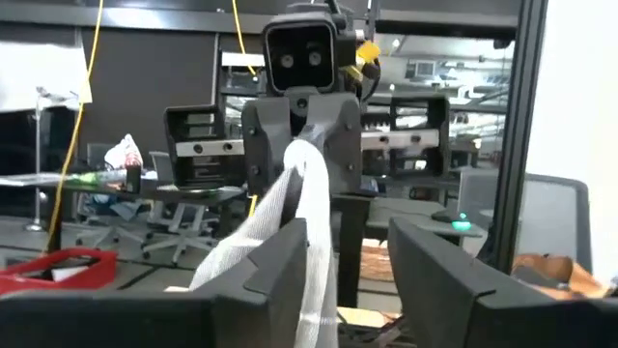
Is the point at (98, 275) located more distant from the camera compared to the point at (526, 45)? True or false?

true

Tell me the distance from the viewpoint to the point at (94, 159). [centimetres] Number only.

274

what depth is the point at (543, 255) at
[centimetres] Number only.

109

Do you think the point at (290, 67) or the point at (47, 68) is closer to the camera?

point at (290, 67)

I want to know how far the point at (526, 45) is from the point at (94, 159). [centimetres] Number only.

319

